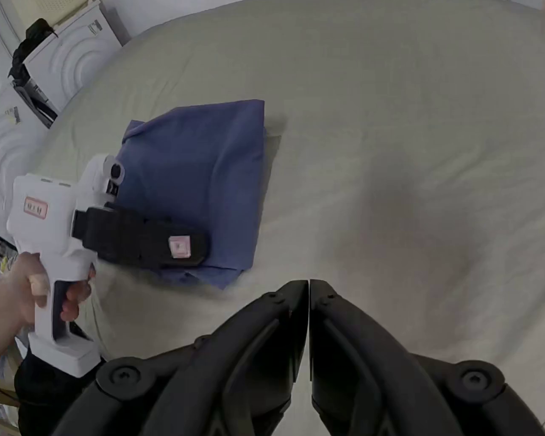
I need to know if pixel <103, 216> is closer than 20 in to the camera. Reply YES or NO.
YES
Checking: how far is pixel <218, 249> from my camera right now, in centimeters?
22.8 cm
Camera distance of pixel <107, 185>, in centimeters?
21.6 cm
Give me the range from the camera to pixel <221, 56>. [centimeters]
42.5 cm
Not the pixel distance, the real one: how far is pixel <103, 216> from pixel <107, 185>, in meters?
0.042 m
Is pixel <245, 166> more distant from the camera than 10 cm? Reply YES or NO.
YES
